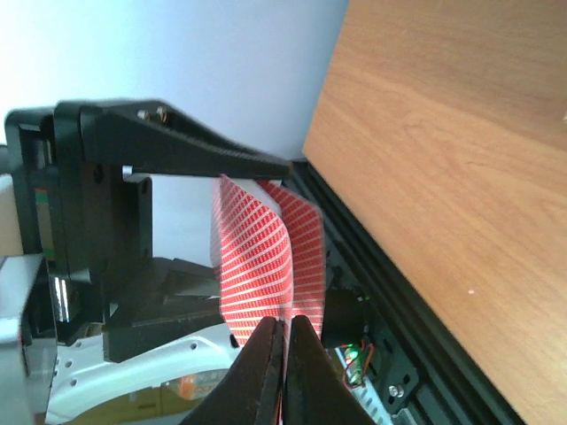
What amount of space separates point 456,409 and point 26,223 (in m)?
0.326

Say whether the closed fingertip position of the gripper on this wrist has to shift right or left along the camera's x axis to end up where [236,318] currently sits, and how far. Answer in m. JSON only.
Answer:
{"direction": "left", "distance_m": 0.020}

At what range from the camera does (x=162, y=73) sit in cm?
47.8

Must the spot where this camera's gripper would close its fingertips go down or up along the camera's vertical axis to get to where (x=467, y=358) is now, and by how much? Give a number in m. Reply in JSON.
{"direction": "down", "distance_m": 0.087}

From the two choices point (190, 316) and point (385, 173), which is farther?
point (385, 173)

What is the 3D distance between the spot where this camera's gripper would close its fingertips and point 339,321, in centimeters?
28.9

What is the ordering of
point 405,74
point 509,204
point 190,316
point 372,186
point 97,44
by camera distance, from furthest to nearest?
point 97,44 → point 372,186 → point 405,74 → point 509,204 → point 190,316

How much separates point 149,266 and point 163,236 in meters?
0.484

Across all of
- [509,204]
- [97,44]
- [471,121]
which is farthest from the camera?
[97,44]

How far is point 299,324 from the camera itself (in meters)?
0.078

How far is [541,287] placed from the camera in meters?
0.224

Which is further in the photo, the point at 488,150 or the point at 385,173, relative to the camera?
the point at 385,173

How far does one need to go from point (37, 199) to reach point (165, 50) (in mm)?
402

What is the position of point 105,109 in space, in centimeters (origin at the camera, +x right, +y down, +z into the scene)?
(-6.2, -3.6, 11.9)

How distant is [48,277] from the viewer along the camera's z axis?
13.8cm

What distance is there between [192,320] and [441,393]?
0.253 meters

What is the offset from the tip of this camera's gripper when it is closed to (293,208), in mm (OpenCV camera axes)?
(2, -35, 18)

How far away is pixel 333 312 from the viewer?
367mm

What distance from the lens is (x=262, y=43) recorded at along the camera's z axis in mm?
491

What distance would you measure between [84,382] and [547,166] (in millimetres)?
397

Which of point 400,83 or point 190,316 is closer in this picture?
point 190,316

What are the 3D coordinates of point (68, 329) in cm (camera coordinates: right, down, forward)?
(-9.3, 5.1, 14.9)

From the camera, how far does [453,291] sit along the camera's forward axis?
11.24 inches

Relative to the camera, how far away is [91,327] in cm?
15.5

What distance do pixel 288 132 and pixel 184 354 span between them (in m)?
0.391

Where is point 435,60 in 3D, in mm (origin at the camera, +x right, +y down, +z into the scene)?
(137, -137, 311)

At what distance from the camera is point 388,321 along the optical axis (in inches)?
13.81
